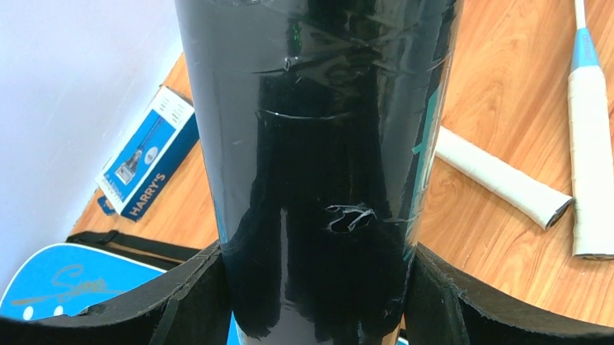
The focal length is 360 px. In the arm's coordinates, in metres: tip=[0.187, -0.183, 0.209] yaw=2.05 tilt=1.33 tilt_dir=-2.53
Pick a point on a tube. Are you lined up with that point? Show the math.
Tube: pixel (317, 72)
Going straight down, the gripper lands at: (319, 243)
Error right in the image: about 0.042 m
Error up in the image: about 0.009 m
Image right, in the arm's axes = (cos(yaw), sin(yaw)) = (cos(2.05), sin(2.05)) = (-0.461, 0.887)
Image up, in the arm's axes = (-sin(yaw), cos(yaw)) = (-0.887, -0.461)
Move = error right * image right + error up * image up = 0.042 * (-0.461, 0.887) + 0.009 * (-0.887, -0.461) = (-0.027, 0.033) m
Target = tip + move = (0.187, -0.183) + (-0.027, 0.033) = (0.160, -0.150) m
Length of the move = sqrt((-0.027)^2 + 0.033^2) = 0.043 m
Lined up (within 0.02 m)? 0.043 >= 0.02, so no
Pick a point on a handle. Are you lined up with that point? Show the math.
Handle: pixel (599, 244)
Going straight down, the gripper lands at: (319, 243)
Error right in the image: about 0.130 m
Error up in the image: about 0.028 m
Image right, in the arm's axes = (cos(yaw), sin(yaw)) = (cos(2.05), sin(2.05)) = (-0.461, 0.887)
Image up, in the arm's axes = (-sin(yaw), cos(yaw)) = (-0.887, -0.461)
Move = error right * image right + error up * image up = 0.130 * (-0.461, 0.887) + 0.028 * (-0.887, -0.461) = (-0.085, 0.102) m
Target = tip + move = (0.187, -0.183) + (-0.085, 0.102) = (0.102, -0.081) m
Length of the move = sqrt((-0.085)^2 + 0.102^2) = 0.133 m
Lined up (within 0.02 m)? 0.133 >= 0.02, so no
